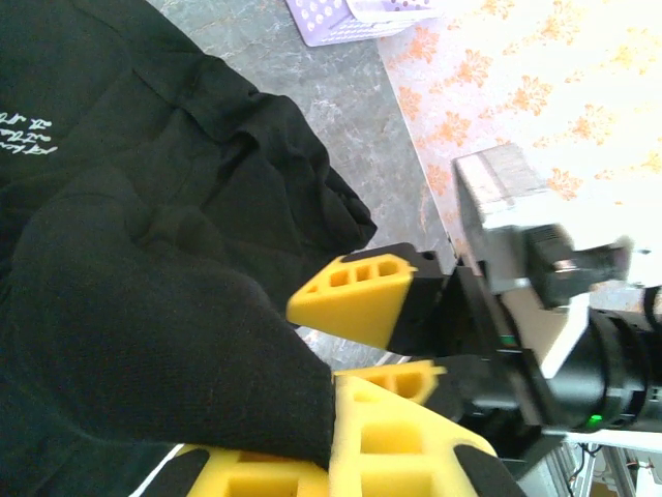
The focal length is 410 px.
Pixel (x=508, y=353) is 24.7 centimetres above the table.
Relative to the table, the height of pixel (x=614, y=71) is 25.5 centimetres.
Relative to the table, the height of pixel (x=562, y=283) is 27.9 centimetres.
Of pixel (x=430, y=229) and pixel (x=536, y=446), pixel (x=536, y=446) is higher.
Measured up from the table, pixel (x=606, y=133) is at 22.9 centimetres.
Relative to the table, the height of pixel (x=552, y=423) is 26.2 centimetres.
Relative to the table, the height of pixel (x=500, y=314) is 24.1 centimetres.
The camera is 31.6 centimetres above the table.
